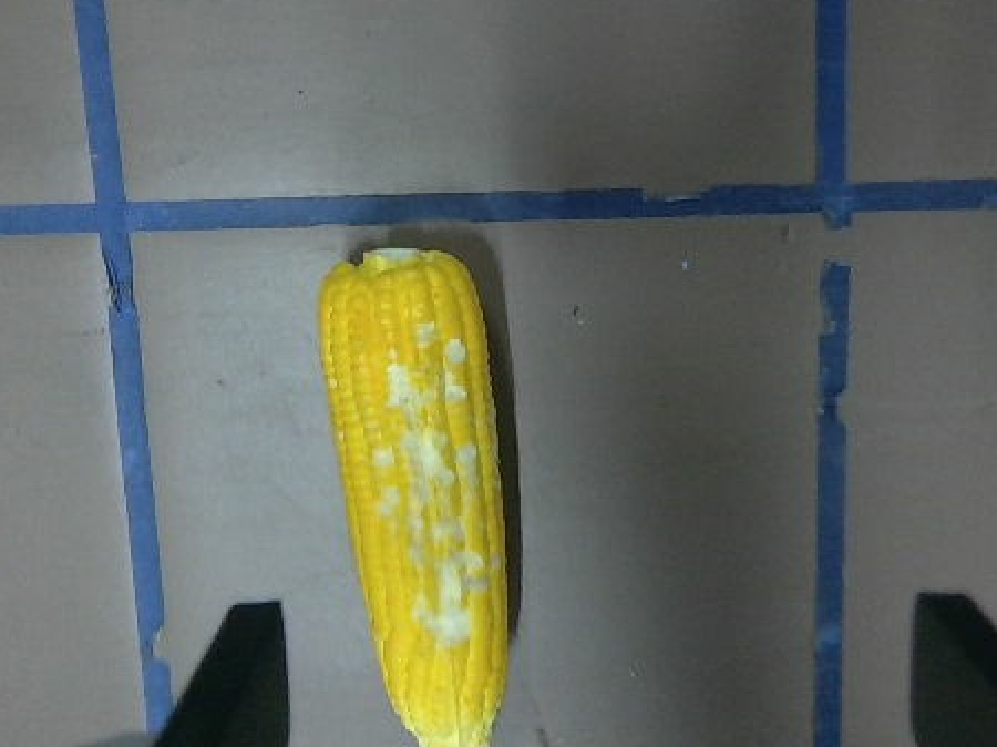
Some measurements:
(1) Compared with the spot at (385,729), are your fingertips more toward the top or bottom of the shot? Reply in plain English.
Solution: The fingertips are closer to the top edge than the spot at (385,729).
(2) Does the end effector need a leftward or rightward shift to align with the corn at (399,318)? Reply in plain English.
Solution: To bring the tool in line with the corn, nudge it left.
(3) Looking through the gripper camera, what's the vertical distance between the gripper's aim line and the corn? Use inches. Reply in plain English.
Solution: For the arm to point straight at the corn, its up/down shift in the gripper's own frame is 0.9 in up.
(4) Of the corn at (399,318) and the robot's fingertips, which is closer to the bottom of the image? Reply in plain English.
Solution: The robot's fingertips are closer to the bottom edge than the corn at (399,318).
